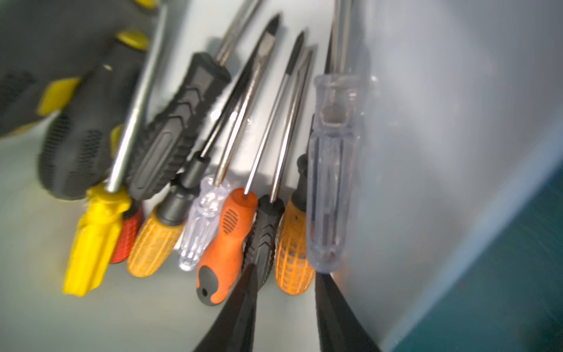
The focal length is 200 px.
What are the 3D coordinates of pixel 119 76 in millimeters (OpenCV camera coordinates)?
(-66, -36, 81)

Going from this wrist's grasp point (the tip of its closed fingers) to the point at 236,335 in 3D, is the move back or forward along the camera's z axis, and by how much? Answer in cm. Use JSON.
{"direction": "back", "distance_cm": 3.3}

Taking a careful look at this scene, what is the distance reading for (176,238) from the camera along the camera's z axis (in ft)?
0.408

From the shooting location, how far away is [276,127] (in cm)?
10.9

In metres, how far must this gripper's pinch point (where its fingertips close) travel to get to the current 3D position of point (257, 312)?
0.058

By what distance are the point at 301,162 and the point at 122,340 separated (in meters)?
0.138

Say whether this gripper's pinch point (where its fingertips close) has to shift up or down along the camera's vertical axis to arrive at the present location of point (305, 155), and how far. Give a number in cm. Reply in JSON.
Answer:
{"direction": "up", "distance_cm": 5.9}

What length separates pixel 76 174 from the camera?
92 millimetres

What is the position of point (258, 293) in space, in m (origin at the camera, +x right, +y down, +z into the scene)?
(-0.015, 0.080, 0.138)

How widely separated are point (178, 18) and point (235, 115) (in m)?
0.047

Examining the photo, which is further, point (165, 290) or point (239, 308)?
point (165, 290)

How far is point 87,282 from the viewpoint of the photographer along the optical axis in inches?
4.36

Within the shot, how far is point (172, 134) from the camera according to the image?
0.093 meters

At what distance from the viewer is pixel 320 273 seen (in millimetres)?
92

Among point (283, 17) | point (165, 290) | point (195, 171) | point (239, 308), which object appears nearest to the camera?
point (239, 308)

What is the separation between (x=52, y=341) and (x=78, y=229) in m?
0.052

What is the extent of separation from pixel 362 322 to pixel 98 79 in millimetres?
174

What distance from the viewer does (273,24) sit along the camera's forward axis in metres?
0.088

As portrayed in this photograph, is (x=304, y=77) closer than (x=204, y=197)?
Yes

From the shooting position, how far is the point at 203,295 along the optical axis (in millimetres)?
127

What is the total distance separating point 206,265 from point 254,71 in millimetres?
108

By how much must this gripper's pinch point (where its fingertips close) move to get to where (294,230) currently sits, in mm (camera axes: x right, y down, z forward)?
(3, -20, 17)

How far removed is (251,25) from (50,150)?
0.103 metres

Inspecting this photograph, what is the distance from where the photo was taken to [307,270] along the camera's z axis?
0.118 metres

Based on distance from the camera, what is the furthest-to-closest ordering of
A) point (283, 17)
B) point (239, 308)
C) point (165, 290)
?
point (165, 290) > point (283, 17) > point (239, 308)

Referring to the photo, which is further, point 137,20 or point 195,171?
point 195,171

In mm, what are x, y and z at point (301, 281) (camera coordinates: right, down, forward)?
(13, 63, 121)
